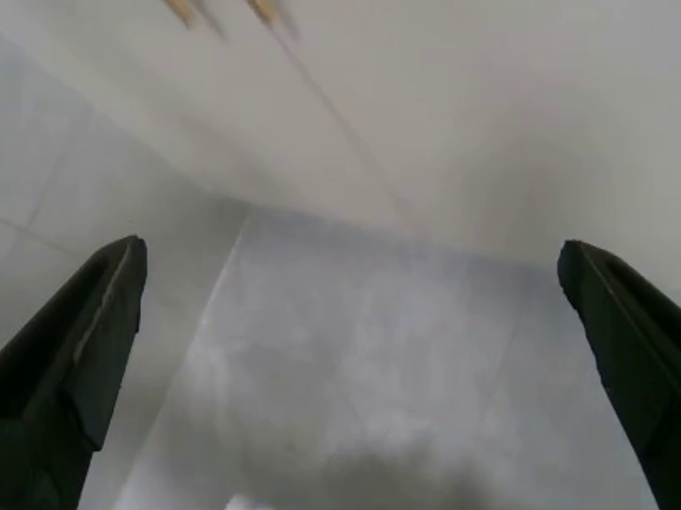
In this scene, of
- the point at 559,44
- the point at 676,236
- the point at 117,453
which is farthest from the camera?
the point at 117,453

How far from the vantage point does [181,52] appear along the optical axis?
0.534 metres

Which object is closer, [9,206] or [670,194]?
[670,194]

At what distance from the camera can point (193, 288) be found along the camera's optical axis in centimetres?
103.8

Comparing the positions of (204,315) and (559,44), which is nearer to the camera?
(559,44)

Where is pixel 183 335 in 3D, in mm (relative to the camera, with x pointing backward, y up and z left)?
(-1046, -156, 307)

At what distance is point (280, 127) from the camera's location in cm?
61.0

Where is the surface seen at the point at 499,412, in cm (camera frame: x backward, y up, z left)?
(-76.5, -21.9, -22.0)

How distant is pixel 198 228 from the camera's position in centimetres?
101.3

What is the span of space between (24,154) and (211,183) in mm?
297

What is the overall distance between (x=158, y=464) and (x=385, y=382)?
1.546 feet

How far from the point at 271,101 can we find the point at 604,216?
0.337m

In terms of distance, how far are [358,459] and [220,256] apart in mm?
474

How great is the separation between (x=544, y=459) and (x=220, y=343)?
1.973 feet

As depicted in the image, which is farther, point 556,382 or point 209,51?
point 556,382

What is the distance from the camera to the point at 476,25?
345 millimetres

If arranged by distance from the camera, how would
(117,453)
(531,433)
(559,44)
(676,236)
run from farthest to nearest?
1. (117,453)
2. (531,433)
3. (676,236)
4. (559,44)

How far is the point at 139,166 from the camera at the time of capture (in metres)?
0.882

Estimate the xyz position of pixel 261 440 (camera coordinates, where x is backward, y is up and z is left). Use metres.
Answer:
(-0.916, -0.316, 0.135)

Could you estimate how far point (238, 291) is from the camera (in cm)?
106.7

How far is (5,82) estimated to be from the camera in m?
0.711

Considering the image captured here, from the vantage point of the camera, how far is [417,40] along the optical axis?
0.380 metres

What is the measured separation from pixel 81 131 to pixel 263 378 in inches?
19.79
